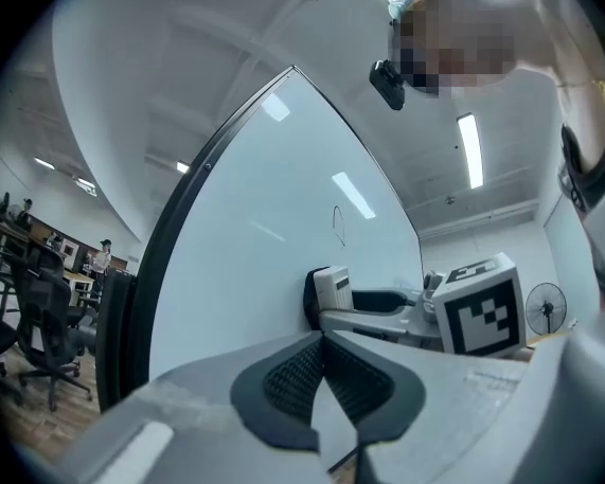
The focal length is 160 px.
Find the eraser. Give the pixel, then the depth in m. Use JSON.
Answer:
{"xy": [333, 291], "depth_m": 0.172}

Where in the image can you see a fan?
(547, 305)

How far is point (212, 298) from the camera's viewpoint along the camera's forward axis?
125 mm

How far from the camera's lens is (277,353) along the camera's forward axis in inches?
2.84

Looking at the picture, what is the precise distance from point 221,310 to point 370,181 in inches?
19.66

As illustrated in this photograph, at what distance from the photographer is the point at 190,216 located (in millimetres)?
126

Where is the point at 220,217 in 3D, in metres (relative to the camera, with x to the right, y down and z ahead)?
(-0.078, -0.023, 0.145)

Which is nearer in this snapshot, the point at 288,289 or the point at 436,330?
the point at 436,330

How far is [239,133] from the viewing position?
17.6 centimetres

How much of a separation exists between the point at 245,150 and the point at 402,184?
282.9 centimetres

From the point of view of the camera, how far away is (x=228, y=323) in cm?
12.7

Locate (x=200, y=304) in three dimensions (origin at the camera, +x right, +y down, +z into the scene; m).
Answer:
(-0.085, 0.051, 0.117)

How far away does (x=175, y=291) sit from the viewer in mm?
106

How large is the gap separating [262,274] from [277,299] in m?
0.03

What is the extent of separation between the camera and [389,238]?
18.32 inches

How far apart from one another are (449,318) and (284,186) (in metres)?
0.22

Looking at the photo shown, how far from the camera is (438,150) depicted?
67.25 inches

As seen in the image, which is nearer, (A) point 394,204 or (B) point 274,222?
(B) point 274,222

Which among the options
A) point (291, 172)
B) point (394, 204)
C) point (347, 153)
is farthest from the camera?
point (394, 204)
